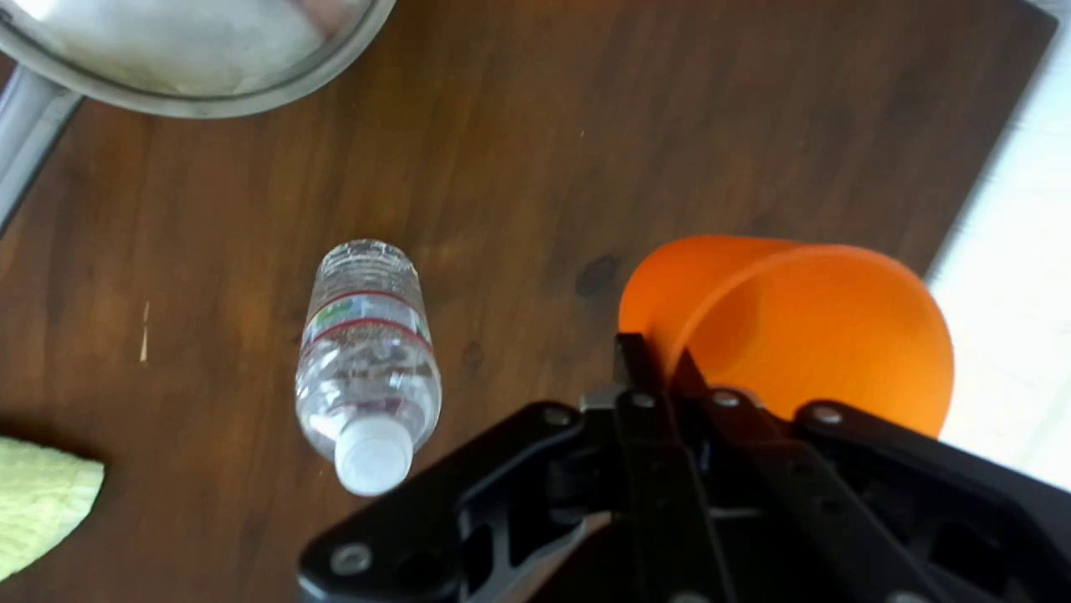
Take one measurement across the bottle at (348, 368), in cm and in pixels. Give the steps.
Actual size ≈ 6.1 cm
Edge pixels: (297, 368), (438, 368)
Apparent size = 438 - 297 = 141 px
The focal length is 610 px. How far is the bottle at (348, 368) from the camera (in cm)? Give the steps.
Distance = focal length · actual size / apparent size = 610 · 6.1 / 141 = 26.4 cm
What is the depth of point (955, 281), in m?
0.54
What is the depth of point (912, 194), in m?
0.52
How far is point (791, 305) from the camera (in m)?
0.20
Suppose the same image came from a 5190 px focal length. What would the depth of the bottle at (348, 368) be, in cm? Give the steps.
Distance = focal length · actual size / apparent size = 5190 · 6.1 / 141 = 224.5 cm
